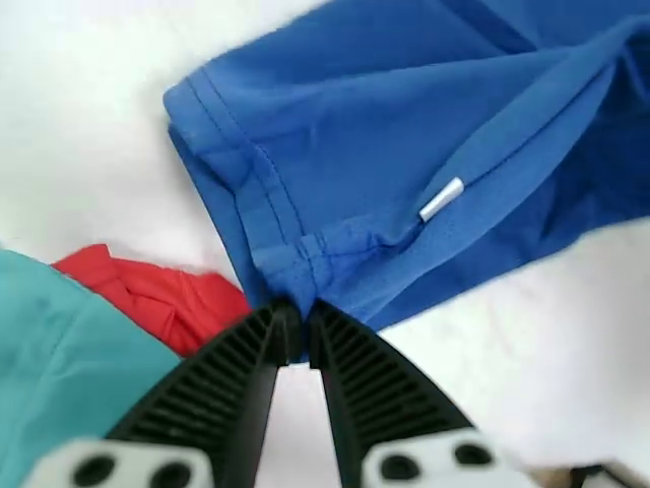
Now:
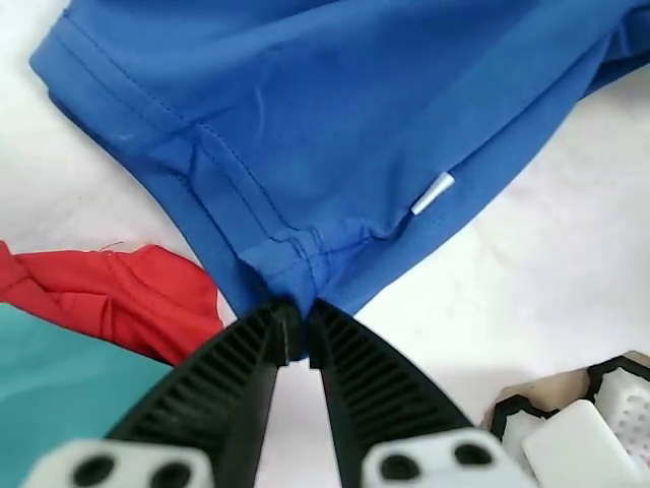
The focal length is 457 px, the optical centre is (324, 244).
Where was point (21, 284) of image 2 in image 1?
[112, 282]
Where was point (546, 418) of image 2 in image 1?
out of view
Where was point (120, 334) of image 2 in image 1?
[173, 340]
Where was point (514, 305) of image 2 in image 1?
[512, 393]
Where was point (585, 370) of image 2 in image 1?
[568, 471]
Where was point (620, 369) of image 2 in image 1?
[601, 475]
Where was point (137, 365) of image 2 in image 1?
hidden
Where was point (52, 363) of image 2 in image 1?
[119, 352]
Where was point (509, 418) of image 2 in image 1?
out of view
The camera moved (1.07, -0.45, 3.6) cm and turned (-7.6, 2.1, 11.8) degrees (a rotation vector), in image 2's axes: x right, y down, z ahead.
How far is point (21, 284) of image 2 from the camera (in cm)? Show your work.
Same point in image 1: (112, 282)
Lens distortion: small
Corrected for the turn = (112, 282) rotated by (7.6, -2.1, -11.8) degrees = (100, 267)
Disparity in x = 100 - 21 = 79 px
Pixels from centre = 100 - 324 = -224 px
Depth = (focal length * move right - pixels from centre * move ahead) / disparity = (457 * 1.07 - (-224) * 3.6) / 79 = (488.99 - (-806.4)) / 79 = 1295.39 / 79 = 16.4 cm
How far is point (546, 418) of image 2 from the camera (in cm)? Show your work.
Same point in image 1: out of view, so can't triangulate
Depth by eye ~ 26.4 cm
